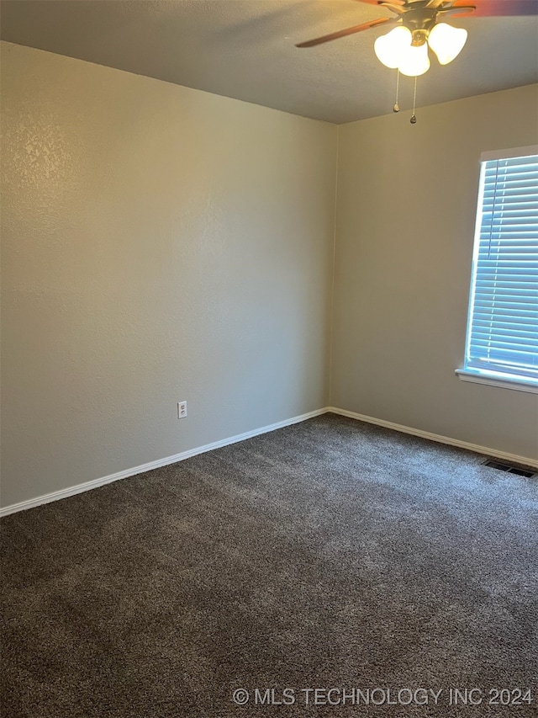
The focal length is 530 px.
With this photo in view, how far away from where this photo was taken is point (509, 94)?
11.2ft

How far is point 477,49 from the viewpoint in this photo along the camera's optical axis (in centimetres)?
268

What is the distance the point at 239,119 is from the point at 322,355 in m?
2.02

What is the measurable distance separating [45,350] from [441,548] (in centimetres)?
234

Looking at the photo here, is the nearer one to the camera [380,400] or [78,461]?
[78,461]

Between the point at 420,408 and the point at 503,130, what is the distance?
2039 millimetres

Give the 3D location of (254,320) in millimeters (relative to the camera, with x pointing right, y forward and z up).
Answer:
(-111, 4023, 292)

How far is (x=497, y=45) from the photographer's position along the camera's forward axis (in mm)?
2621

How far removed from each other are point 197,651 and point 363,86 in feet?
10.4

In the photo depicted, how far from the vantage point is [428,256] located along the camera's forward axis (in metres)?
3.99

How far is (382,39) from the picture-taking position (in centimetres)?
193

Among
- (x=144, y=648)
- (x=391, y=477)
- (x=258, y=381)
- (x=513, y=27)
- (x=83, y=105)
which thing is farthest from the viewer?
(x=258, y=381)

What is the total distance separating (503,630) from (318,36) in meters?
2.71

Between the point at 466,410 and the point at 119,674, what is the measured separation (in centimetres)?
294

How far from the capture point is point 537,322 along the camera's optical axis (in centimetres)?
351

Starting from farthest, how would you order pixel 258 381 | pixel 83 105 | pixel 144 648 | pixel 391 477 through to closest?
pixel 258 381 → pixel 391 477 → pixel 83 105 → pixel 144 648

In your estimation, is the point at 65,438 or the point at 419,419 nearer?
the point at 65,438

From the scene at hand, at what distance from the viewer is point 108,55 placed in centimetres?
278

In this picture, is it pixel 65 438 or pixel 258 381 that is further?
pixel 258 381

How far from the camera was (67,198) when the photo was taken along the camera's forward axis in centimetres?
291

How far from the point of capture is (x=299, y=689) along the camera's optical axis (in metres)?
1.79

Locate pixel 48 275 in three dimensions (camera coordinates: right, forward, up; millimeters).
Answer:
(-1200, 2895, 453)

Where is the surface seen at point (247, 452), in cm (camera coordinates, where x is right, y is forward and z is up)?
(-16, 385, -67)
